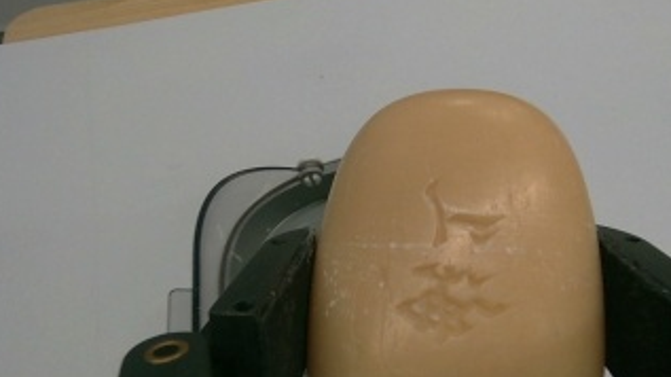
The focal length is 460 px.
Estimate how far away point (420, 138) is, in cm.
9.0
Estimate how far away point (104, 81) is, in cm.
26.7
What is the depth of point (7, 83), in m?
0.266
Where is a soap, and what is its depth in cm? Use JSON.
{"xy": [454, 348], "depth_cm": 7.4}
